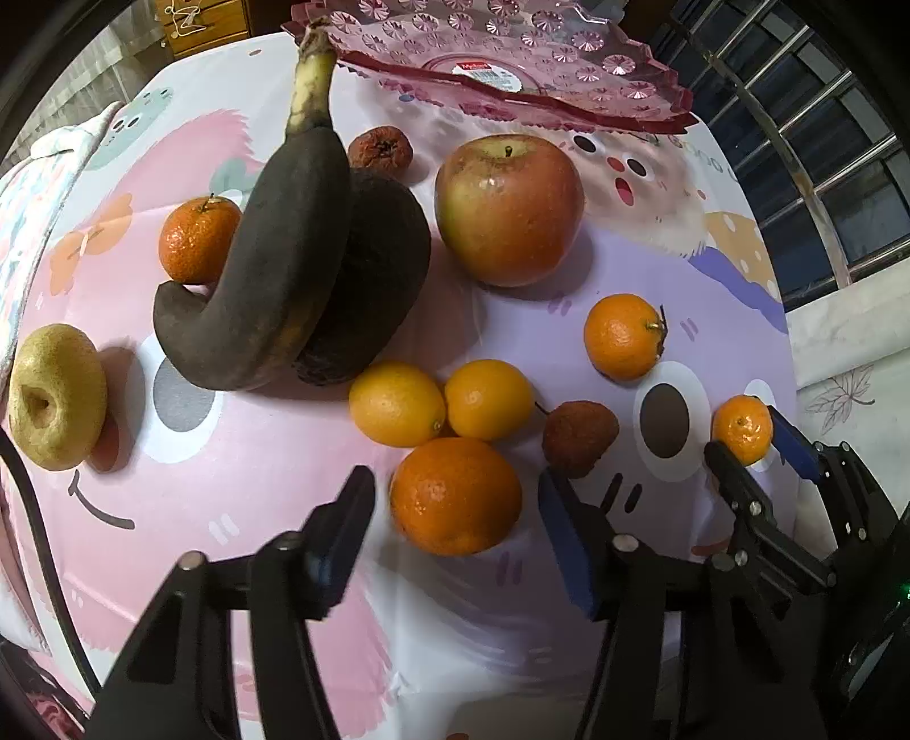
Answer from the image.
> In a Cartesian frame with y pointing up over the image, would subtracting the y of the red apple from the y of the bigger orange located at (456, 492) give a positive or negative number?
negative
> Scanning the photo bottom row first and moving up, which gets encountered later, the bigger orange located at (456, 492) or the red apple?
the red apple
